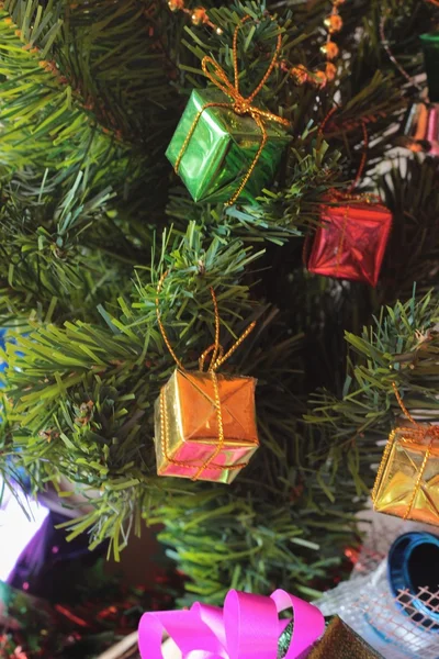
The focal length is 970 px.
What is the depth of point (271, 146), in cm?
28.4
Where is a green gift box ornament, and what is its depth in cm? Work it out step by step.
Pixel: (227, 137)
Edges: (218, 201), (245, 17)
Span in the image = √((245 − 218)² + (201 − 17)²) = 186 px
Actual span ≈ 5.4 cm
Distance = focal length × actual span / span in the image = 970 × 5.4 / 186 = 28.2 cm
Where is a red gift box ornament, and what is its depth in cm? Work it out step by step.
Pixel: (351, 239)
Edges: (330, 276), (372, 202)
Span in the image = √((372 − 330)² + (276 − 202)²) = 85 px
Actual span ≈ 2.7 cm
Distance = focal length × actual span / span in the image = 970 × 2.7 / 85 = 30.8 cm
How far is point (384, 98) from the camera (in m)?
0.33
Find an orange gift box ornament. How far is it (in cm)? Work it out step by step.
Pixel: (205, 415)
Edges: (203, 479), (212, 290)
Span in the image = √((212 − 203)² + (479 − 290)²) = 189 px
Actual span ≈ 5.5 cm
Distance = focal length × actual span / span in the image = 970 × 5.5 / 189 = 28.2 cm
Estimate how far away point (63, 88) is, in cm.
29.9
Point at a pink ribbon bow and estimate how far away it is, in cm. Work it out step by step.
Pixel: (233, 629)
Edges: (138, 636), (323, 621)
Span in the image = √((323 − 138)² + (636 − 621)²) = 186 px
Actual span ≈ 5.6 cm
Distance = focal length × actual span / span in the image = 970 × 5.6 / 186 = 29.2 cm
